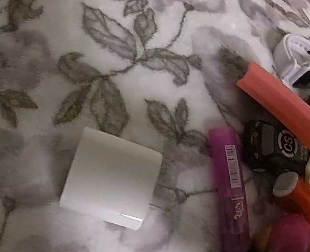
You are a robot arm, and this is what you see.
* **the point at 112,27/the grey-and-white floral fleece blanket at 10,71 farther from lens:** point at 112,27
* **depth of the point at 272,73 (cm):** 20.6
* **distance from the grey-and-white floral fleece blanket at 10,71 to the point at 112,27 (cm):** 7.5
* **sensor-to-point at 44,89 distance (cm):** 14.9
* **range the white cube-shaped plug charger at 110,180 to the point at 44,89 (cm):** 7.2
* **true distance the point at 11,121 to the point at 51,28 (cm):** 7.2
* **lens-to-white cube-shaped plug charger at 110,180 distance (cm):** 11.9
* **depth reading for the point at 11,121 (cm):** 13.8
